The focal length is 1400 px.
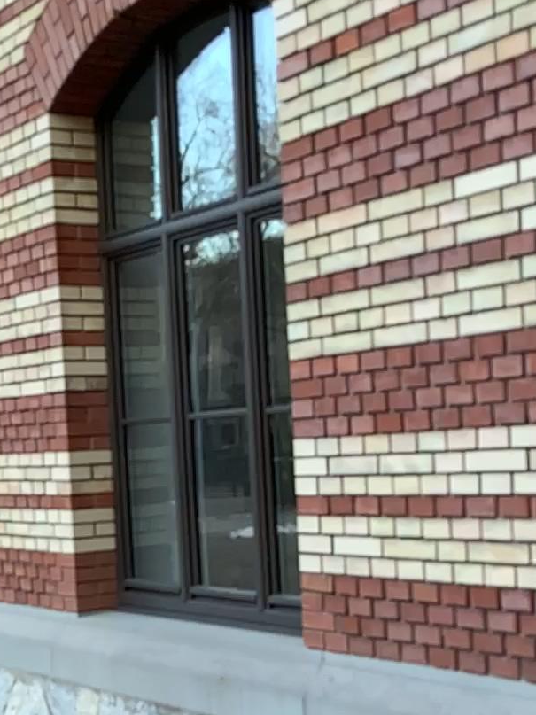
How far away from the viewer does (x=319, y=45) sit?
4951mm

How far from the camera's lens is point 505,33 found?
4289mm

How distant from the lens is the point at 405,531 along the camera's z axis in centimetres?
463

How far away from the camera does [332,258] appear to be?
4918 millimetres

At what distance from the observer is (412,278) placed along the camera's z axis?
181 inches

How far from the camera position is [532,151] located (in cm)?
422

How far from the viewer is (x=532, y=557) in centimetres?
421

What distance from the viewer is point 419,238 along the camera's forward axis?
4567 mm
